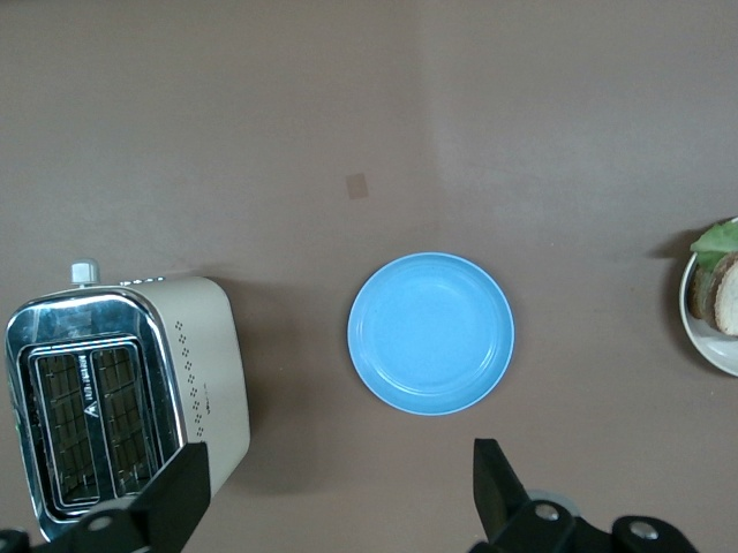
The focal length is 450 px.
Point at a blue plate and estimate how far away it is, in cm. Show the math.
Position in the image: (431, 328)
Opposite edges: (348, 333), (513, 333)
Size in pixels = 513 − 348 = 165 px
True size ≈ 19.8 cm
Depth = focal length × true size / size in pixels = 450 × 19.8 / 165 = 54.0 cm
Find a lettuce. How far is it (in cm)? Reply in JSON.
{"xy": [718, 241], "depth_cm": 48.7}
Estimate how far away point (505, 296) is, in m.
0.552
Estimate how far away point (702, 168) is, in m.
0.529
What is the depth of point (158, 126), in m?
0.563
